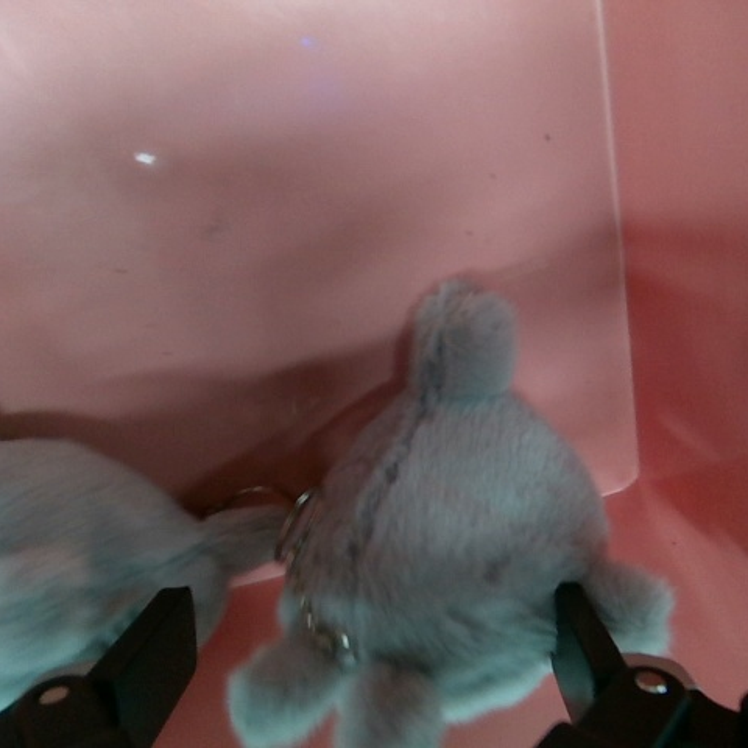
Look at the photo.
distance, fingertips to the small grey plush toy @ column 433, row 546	3.1 cm
